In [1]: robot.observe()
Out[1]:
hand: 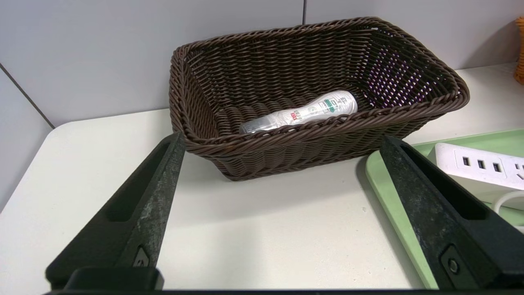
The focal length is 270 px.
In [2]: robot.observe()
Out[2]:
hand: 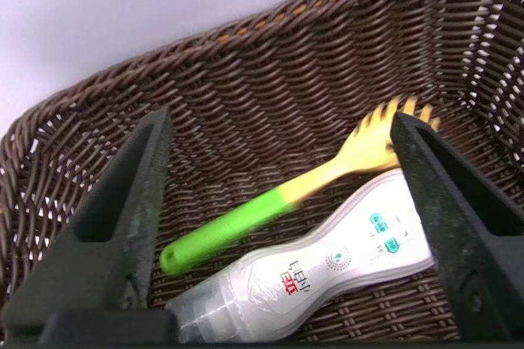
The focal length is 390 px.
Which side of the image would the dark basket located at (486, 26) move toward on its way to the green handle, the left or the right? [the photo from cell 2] Left
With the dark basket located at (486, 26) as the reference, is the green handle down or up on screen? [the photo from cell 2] Down
